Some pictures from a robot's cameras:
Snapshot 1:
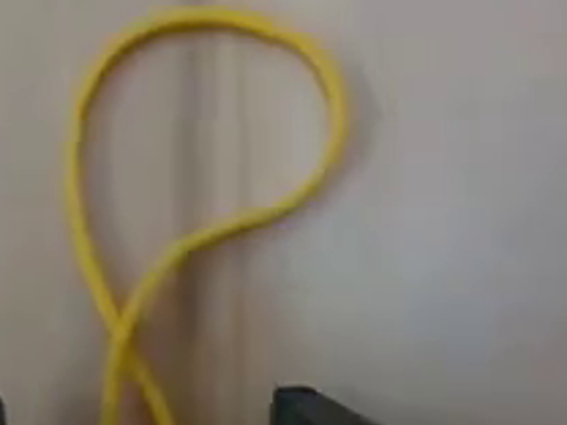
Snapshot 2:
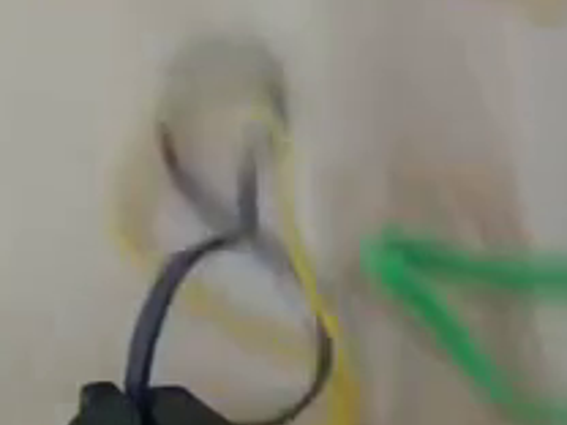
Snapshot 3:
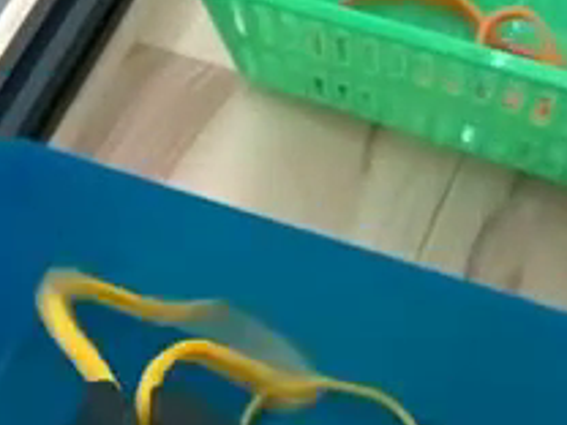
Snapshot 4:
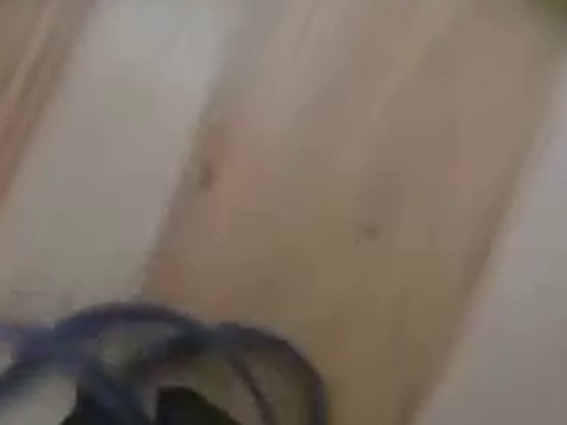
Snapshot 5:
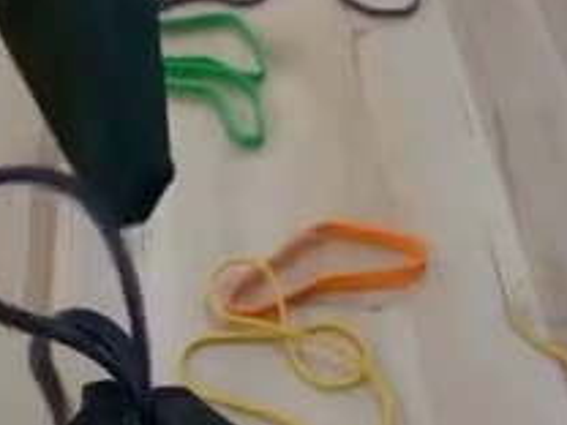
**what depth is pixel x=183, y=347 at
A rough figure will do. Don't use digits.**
Thirty-one centimetres

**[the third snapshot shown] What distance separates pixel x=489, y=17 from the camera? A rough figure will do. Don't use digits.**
Twenty-eight centimetres

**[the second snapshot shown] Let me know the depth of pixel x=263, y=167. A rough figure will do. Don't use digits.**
Twenty-one centimetres

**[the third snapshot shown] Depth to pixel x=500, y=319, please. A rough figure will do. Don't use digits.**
Eighteen centimetres

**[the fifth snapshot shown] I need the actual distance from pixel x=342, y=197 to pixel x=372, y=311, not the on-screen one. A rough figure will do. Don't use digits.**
Five centimetres

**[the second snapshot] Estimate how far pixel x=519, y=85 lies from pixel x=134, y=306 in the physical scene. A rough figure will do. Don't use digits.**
Ten centimetres

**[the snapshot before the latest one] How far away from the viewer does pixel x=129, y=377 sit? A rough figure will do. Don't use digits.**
Eleven centimetres

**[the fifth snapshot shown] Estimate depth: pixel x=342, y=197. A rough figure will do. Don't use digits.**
Thirty-seven centimetres

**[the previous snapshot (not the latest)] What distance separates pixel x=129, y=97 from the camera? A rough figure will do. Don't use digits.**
Eleven centimetres

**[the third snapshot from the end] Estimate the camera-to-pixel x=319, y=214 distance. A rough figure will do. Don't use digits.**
Twenty-six centimetres

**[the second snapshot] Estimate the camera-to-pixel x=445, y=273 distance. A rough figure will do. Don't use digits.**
Twenty-one centimetres

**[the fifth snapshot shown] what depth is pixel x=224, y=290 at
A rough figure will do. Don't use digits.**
Thirty-three centimetres

